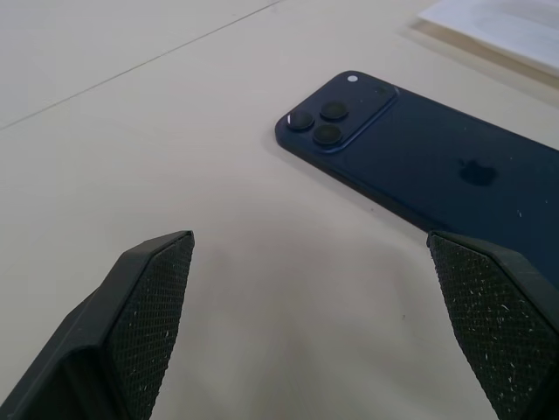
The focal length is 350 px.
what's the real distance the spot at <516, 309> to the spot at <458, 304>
Just about 2.4 centimeters.

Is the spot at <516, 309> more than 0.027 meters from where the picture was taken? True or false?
True

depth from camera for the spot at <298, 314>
That's 11.9 centimeters.

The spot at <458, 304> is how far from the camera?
The depth is 8.7 centimeters.

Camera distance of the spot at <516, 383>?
6.3 centimeters, roughly.

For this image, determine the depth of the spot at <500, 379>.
It's roughly 6.7 centimeters from the lens.

